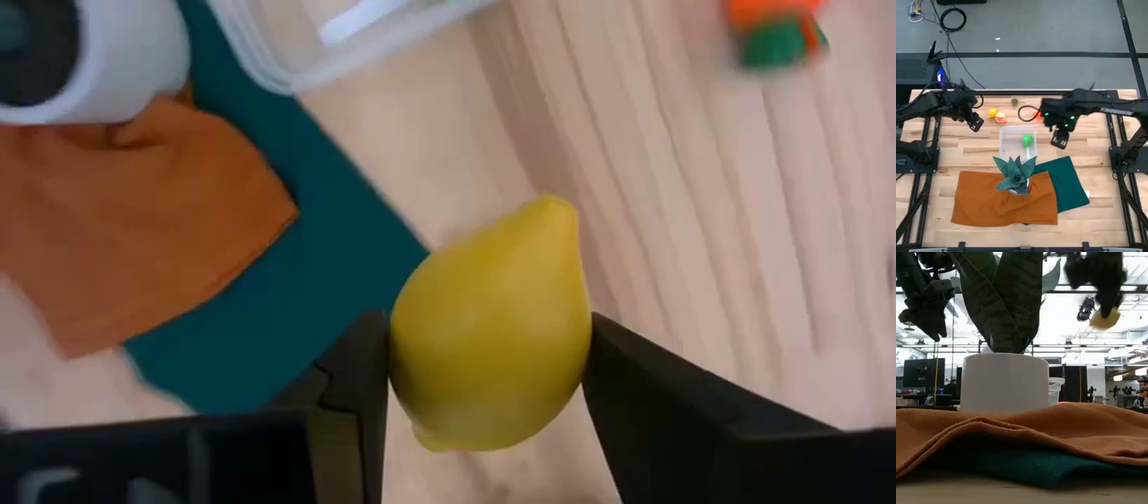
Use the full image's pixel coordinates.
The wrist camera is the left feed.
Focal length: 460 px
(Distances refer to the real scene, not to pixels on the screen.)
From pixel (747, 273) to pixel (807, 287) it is 41 mm.
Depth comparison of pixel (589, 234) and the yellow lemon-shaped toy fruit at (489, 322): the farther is pixel (589, 234).
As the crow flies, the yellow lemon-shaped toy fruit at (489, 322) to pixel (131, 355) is 347 mm.
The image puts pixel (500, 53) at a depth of 264 mm.
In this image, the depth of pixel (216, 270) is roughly 296 mm.
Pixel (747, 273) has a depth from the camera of 292 mm.
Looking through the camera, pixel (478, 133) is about 277 mm away.
